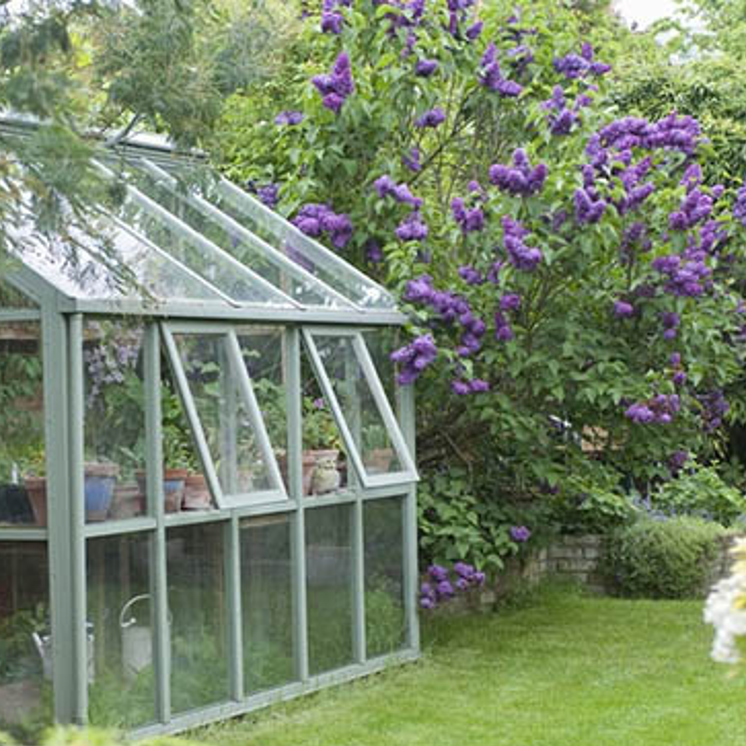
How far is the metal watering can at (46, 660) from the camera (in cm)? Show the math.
Opposite edges: (30, 637), (95, 637)
Real size ≈ 29.3 cm
Size in pixels = 95 - 30 = 65 px
Focal length ≈ 1580 px
Distance from the camera = focal length × real size / size in pixels = 1580 × 29.3 / 65 = 712.2 cm
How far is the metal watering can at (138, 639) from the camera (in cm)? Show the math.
Opposite edges: (135, 595), (138, 673)
Real size ≈ 36.9 cm
Size in pixels = √((138 - 135)² + (673 - 595)²) = 78 px
Distance from the camera = focal length × real size / size in pixels = 1580 × 36.9 / 78 = 747.5 cm
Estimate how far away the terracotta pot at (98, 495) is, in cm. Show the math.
Opposite edges: (100, 461), (100, 521)
Real size ≈ 27.1 cm
Size in pixels = 521 - 461 = 60 px
Distance from the camera = focal length × real size / size in pixels = 1580 × 27.1 / 60 = 713.6 cm
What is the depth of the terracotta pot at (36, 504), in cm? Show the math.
Opposite edges: (34, 476), (37, 526)
Real size ≈ 21.9 cm
Size in pixels = √((37 - 34)² + (526 - 476)²) = 50 px
Distance from the camera = focal length × real size / size in pixels = 1580 × 21.9 / 50 = 692.0 cm
